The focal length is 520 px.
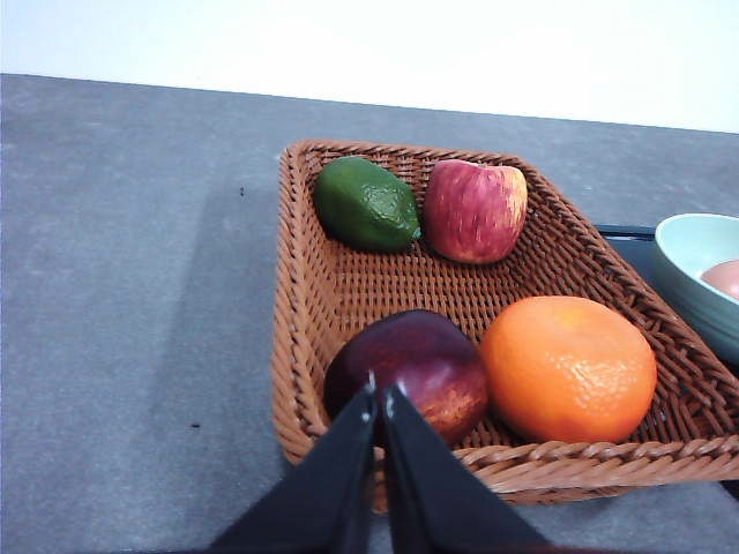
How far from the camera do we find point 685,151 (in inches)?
27.92

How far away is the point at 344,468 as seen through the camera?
0.288 feet

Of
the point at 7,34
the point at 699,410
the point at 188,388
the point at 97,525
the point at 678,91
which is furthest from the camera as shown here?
the point at 678,91

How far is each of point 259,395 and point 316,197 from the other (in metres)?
0.152

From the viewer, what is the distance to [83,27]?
23.63 inches

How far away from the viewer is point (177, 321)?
1.008 ft

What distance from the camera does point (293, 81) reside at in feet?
2.200

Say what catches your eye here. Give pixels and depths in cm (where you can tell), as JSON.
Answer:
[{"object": "red-yellow apple", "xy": [475, 212], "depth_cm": 33.6}, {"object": "orange", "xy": [567, 368], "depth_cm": 21.5}, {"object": "green lime-like fruit", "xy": [366, 206], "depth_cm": 34.5}, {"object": "egg", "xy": [724, 278]}, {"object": "dark purple-red fruit", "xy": [411, 371], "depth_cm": 20.0}]

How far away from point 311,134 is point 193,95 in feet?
0.566

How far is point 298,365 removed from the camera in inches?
7.81

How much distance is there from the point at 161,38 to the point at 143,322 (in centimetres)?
45.7

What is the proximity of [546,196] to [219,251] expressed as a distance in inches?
9.22

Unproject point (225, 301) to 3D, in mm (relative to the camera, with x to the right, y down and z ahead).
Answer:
(-99, 16, 328)

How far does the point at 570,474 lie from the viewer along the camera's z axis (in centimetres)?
17.5

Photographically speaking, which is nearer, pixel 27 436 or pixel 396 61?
pixel 27 436

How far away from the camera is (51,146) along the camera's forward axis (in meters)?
0.474

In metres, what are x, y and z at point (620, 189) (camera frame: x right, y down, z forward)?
(0.254, -0.093, 0.567)

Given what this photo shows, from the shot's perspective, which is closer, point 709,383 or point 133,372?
point 709,383
